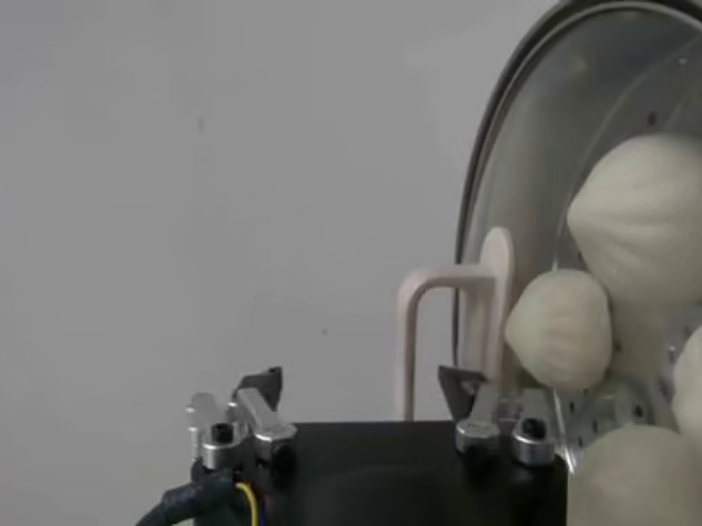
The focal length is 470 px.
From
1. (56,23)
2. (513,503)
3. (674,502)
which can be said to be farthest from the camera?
(56,23)

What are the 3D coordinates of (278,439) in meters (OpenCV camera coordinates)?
(-0.024, 0.057, 0.151)

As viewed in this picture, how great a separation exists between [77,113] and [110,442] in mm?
362

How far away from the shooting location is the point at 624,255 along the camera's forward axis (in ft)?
0.671

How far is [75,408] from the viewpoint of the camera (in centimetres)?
50.8

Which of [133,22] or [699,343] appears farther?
[133,22]

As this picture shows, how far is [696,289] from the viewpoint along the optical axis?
203mm

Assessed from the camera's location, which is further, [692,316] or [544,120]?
[544,120]

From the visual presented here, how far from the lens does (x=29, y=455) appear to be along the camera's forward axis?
0.508 m

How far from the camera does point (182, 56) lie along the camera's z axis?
500 millimetres

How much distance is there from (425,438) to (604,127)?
210 mm

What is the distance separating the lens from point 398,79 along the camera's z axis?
1.665 feet

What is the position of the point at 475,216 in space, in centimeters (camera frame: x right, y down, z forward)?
(8.8, -3.3, 33.7)

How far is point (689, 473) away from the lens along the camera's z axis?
19.5cm

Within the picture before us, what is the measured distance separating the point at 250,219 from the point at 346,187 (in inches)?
4.30

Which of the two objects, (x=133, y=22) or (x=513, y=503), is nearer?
(x=513, y=503)

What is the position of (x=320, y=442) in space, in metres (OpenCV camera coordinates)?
(-0.011, 0.062, 0.161)

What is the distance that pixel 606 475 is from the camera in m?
0.221

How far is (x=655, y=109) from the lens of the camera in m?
0.240

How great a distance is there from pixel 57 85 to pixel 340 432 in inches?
20.47

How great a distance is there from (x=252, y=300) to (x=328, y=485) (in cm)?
38.6

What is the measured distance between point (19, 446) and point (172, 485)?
17.6 centimetres

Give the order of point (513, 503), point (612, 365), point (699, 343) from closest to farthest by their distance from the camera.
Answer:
point (513, 503), point (699, 343), point (612, 365)
